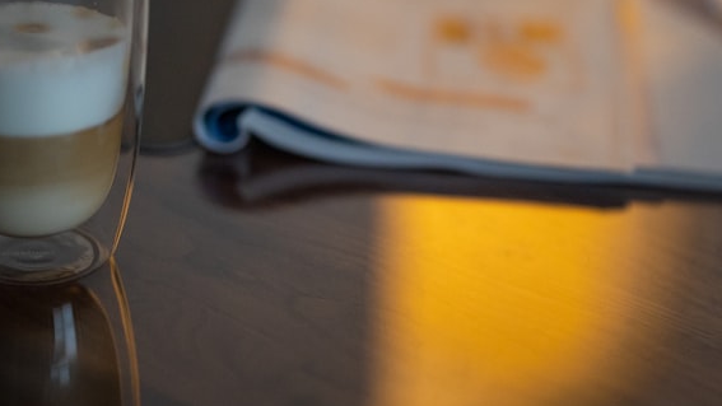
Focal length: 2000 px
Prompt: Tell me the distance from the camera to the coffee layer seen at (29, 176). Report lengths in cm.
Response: 61.2

